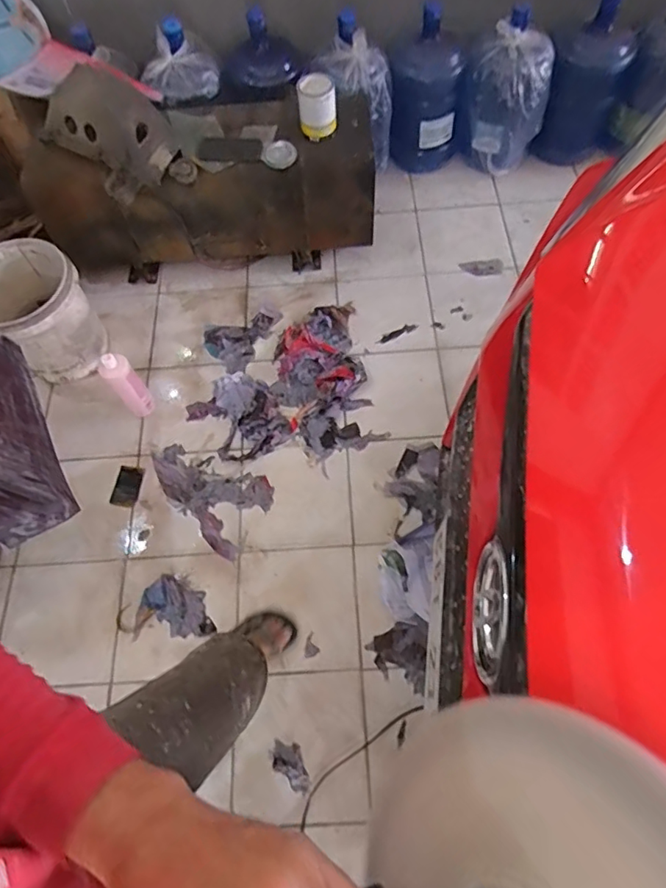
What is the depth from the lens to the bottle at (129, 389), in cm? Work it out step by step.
Edges: (103, 355), (152, 412)
True span across the line of sight ≈ 20.9 cm
Span in pixels = √((152 − 103)² + (412 − 355)²) = 75 px
Focal length ≈ 530 px
Depth = focal length × true span ÷ span in pixels = 530 × 20.9 ÷ 75 = 147.7 cm
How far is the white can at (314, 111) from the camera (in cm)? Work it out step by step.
Edges: (313, 72), (320, 140)
True span across the line of sight ≈ 19.1 cm
Span in pixels = √((320 − 313)² + (140 − 72)²) = 68 px
Depth = focal length × true span ÷ span in pixels = 530 × 19.1 ÷ 68 = 148.9 cm
